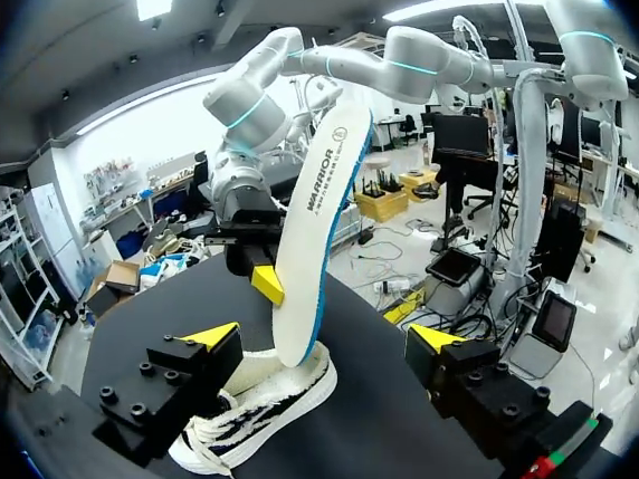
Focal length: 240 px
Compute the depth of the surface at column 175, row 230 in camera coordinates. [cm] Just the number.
117.9
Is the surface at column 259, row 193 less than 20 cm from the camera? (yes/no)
no
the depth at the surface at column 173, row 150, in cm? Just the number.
363.6
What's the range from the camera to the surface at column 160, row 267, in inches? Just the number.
40.3
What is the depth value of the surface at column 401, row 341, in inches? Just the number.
12.0
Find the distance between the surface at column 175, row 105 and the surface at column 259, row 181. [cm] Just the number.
469.4
